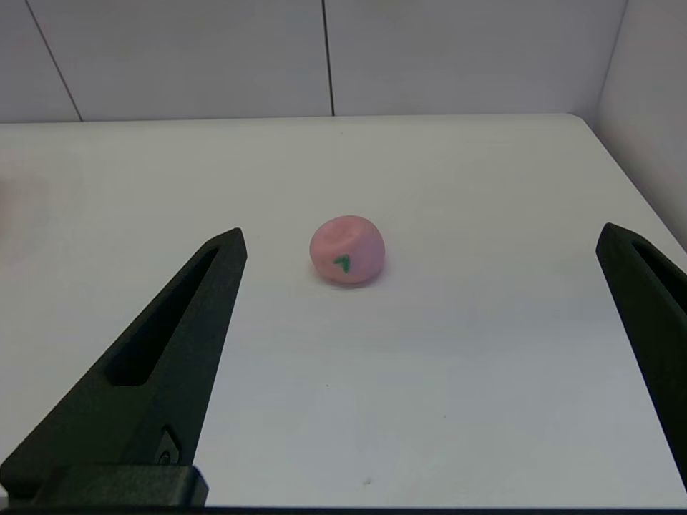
Q: Find which of pixel [1, 454] and pixel [139, 245] lies farther from the camera.
Options: pixel [139, 245] | pixel [1, 454]
A: pixel [139, 245]
Q: From this vantage point, how far off is pixel [481, 96]?
Options: 1563 millimeters | 2475 millimeters | 623 millimeters | 987 millimeters
A: 623 millimeters
Q: Depth ordering question: pixel [59, 65] in front of pixel [389, 215] relative to the camera?
Options: No | Yes
A: No
Q: Estimate how far from the lens pixel [411, 340] is.
Options: 319 millimeters | 702 millimeters
A: 319 millimeters
Q: Estimate how far from the lens pixel [607, 174] is.
Options: 478 millimeters | 224 millimeters | 2172 millimeters | 1019 millimeters
A: 478 millimeters
Q: Judging from the image, how far is pixel [139, 245] from pixel [389, 215]?
Options: 233 millimeters | 128 millimeters | 424 millimeters
A: 233 millimeters
